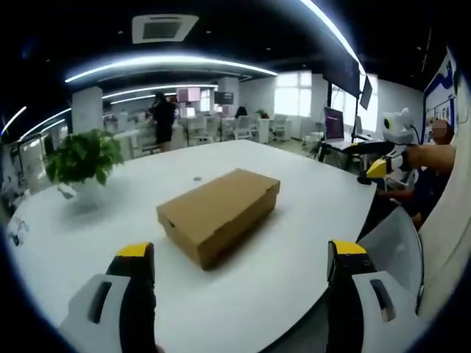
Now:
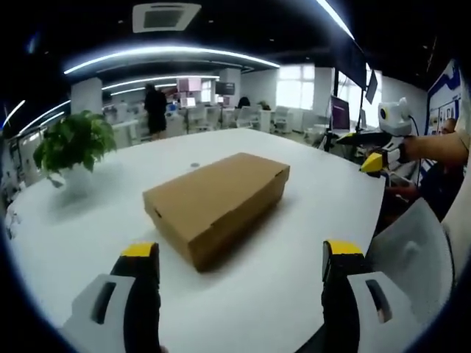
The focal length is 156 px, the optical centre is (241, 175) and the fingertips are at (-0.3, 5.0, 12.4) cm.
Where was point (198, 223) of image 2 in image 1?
[204, 231]
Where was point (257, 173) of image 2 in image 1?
[252, 188]
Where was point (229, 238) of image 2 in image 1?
[229, 243]
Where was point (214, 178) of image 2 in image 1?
[215, 194]
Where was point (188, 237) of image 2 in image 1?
[197, 241]
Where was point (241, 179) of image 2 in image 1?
[237, 194]
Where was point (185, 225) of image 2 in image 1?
[194, 232]
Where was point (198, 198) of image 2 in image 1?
[203, 211]
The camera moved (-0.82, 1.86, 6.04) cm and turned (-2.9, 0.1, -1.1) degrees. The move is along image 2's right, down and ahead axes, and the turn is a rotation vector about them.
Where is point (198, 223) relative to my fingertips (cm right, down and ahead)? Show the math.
Same point in image 1: (204, 231)
Lens distortion: small
Corrected for the turn = (204, 231) rotated by (2.9, -0.1, 1.1) degrees = (203, 222)
Parallax in x = 203 − 198 = 5 px, too small to triangulate
Depth ≈ 19.3 cm
Right of the camera ≈ -5.6 cm
Down from the camera ≈ 6.4 cm
Offset = (right, down, depth) − fingertips = (-5.6, 6.4, 19.3) − (-0.3, 5.0, 12.4) = (-5.3, 1.4, 6.9) cm
Is that point where the fingertips would close? no
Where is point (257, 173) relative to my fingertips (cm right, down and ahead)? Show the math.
Same point in image 1: (252, 188)
Lens distortion: small
Corrected for the turn = (252, 188) rotated by (2.9, -0.1, 1.1) degrees = (252, 180)
Parallax in y = 180 − 173 = 7 px, too small to triangulate
Depth ≈ 32.8 cm
Right of the camera ≈ 3.5 cm
Down from the camera ≈ -0.3 cm
Offset = (right, down, depth) − fingertips = (3.5, -0.3, 32.8) − (-0.3, 5.0, 12.4) = (3.8, -5.3, 20.4) cm
Is that point where the fingertips would close? no
